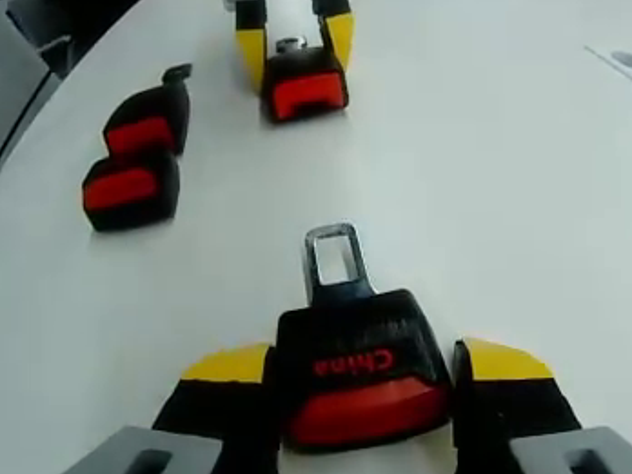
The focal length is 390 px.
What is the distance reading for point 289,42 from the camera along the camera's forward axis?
322 mm

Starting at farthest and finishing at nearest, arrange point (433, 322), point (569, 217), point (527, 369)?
point (569, 217), point (433, 322), point (527, 369)

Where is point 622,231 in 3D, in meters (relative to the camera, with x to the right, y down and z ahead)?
(0.149, 0.003, 0.146)

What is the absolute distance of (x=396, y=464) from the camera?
10.6 cm

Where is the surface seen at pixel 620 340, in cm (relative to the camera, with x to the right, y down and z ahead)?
(11.7, 4.7, 11.3)

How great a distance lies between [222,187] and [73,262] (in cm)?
9.6

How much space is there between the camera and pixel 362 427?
9.6cm

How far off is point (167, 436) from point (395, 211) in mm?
141

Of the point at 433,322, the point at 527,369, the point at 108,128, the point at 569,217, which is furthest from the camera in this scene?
the point at 108,128

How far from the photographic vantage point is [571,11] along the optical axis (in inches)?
13.99

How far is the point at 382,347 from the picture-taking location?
0.353 ft

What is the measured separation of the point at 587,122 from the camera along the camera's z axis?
0.671ft

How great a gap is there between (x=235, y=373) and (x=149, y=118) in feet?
0.565

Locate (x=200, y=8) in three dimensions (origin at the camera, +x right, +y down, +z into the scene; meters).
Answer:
(-0.193, -0.352, 0.511)

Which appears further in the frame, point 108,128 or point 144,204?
point 108,128

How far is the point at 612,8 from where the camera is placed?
369mm

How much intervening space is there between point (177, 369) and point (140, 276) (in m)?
0.054

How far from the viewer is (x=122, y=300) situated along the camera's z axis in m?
0.162

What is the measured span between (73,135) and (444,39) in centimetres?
35.1

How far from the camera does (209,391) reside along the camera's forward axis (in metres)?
0.085

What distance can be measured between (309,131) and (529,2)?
39.8 centimetres

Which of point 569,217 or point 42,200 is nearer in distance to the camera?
point 569,217

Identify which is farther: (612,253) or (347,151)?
(347,151)
